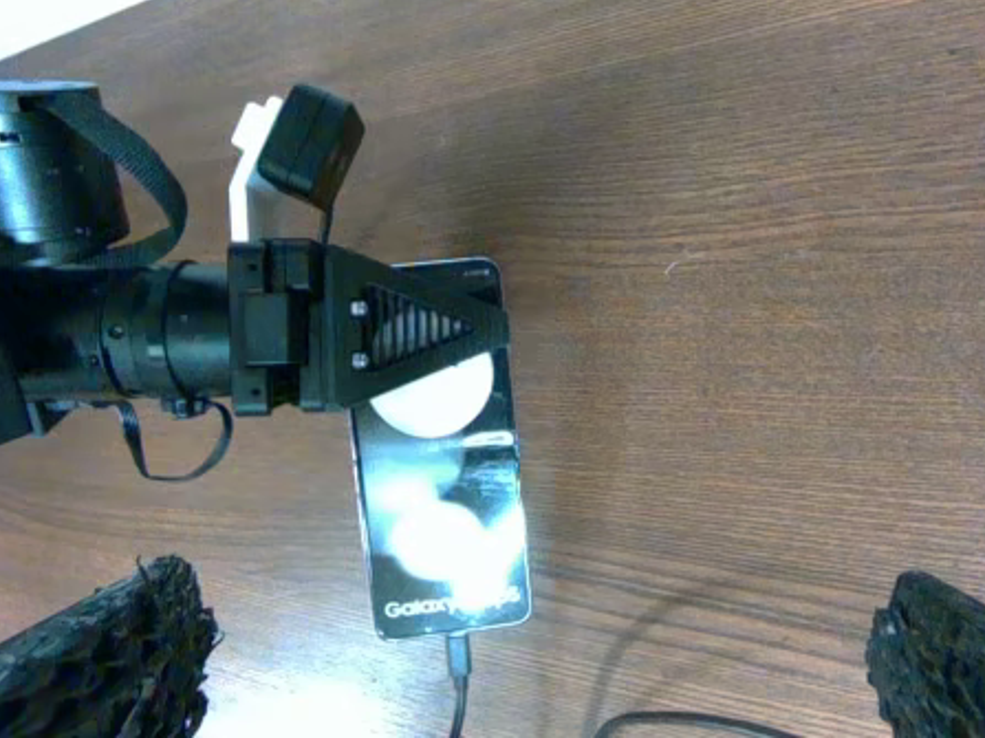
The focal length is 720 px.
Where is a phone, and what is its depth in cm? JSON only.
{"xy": [435, 439], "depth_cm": 33.5}
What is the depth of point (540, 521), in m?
0.346
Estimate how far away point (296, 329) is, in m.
0.273
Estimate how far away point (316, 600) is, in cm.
40.7
